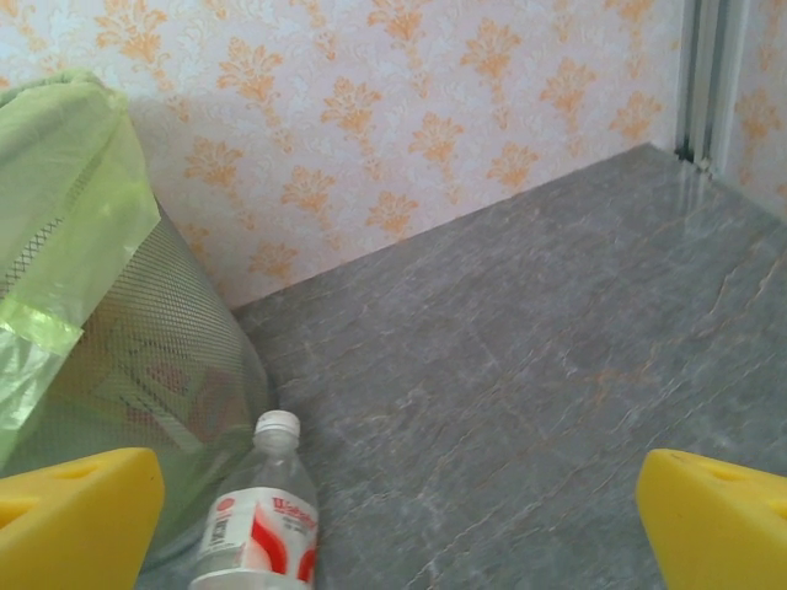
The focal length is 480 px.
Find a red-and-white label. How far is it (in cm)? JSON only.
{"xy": [266, 525], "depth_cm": 27.9}
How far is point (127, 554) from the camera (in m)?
0.08
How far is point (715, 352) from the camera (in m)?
0.33
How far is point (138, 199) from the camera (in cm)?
25.6
